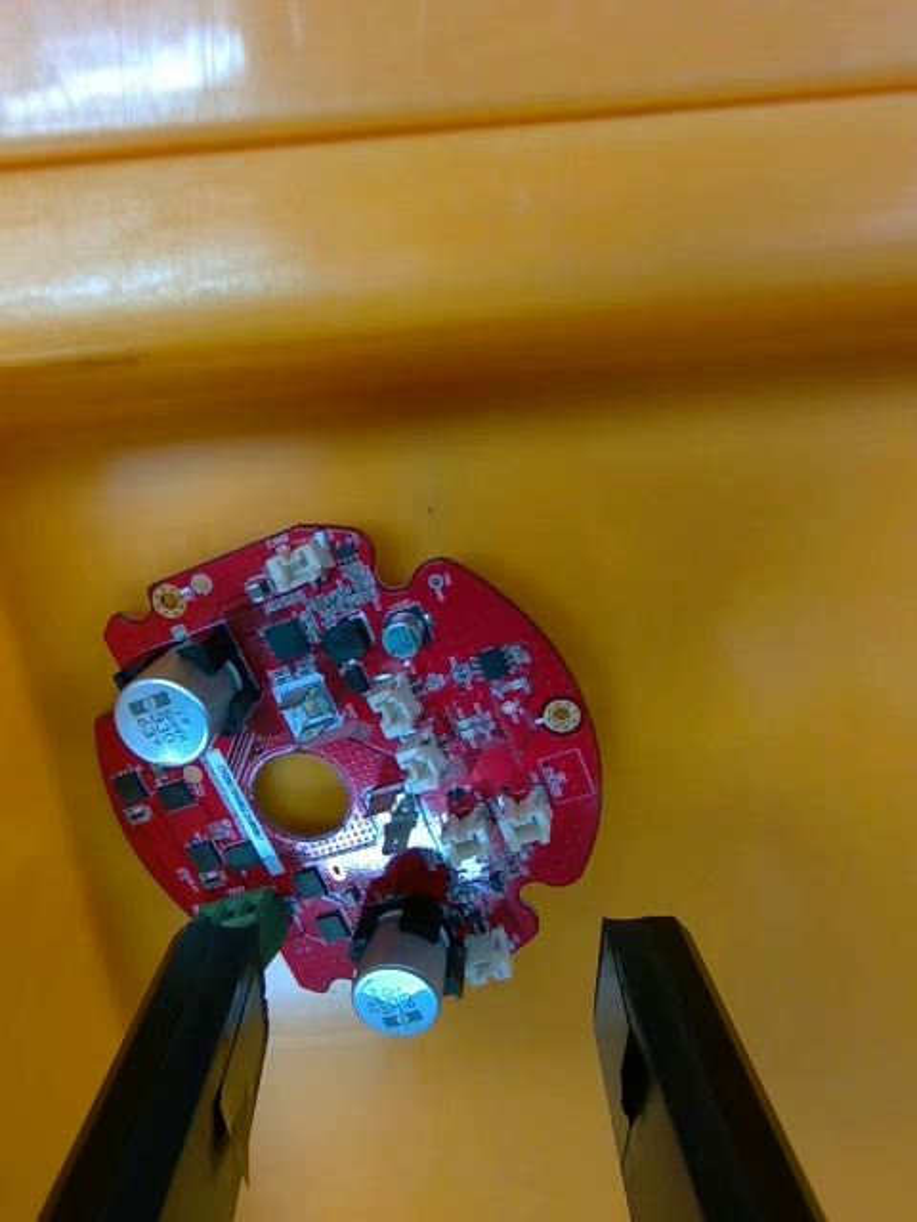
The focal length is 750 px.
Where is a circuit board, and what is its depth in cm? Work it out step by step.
Location: (344, 764)
Edge pixels: (122, 613), (559, 887)
Span in the image = √((559 − 122)² + (887 − 613)²) = 516 px
True span ≈ 9.3 cm
Distance from the camera = focal length × true span ÷ span in the image = 750 × 9.3 ÷ 516 = 13.5 cm
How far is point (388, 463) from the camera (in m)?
0.131
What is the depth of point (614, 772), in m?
0.148
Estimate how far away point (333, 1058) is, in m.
0.164
